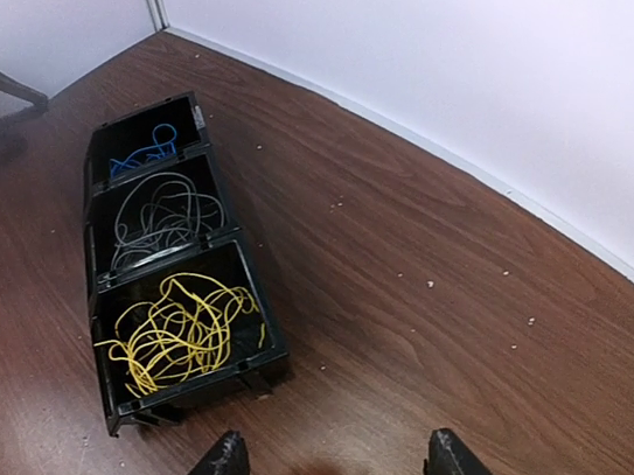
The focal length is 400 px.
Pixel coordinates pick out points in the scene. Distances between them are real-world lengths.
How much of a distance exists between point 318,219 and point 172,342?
206 mm

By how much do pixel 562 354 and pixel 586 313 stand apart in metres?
0.06

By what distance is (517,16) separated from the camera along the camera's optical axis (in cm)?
31.8

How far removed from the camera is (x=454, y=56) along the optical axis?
1.329 feet

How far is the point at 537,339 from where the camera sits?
34.2cm

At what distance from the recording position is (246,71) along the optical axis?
2.042 ft

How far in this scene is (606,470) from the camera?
0.26 meters

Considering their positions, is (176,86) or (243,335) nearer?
(243,335)

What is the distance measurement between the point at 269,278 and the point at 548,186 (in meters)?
0.35

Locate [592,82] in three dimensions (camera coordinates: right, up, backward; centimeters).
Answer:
(27.0, 15.4, -30.3)

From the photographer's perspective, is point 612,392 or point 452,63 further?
point 452,63

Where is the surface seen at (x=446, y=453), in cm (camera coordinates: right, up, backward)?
(3.0, -5.0, -8.0)

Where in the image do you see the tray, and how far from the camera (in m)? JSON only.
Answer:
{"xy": [250, 269], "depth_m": 0.314}

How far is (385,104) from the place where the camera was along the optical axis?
534mm

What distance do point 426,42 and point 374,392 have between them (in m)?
0.39

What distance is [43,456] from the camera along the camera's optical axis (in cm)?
29.2

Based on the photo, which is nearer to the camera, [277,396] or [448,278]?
[277,396]

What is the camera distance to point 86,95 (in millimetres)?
636
